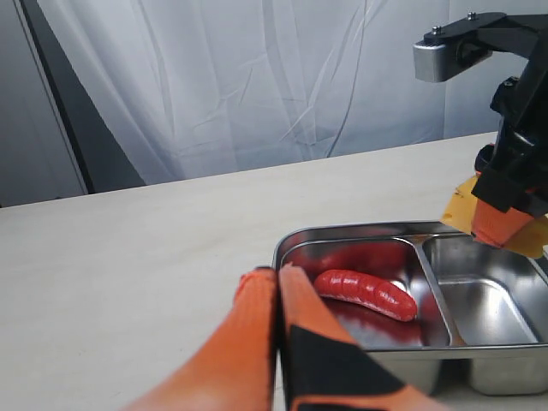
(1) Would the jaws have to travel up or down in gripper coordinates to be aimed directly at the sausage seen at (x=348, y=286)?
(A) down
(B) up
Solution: A
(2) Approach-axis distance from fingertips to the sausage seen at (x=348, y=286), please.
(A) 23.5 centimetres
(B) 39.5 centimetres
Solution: A
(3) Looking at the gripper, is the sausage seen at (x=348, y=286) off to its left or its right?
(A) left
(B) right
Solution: B
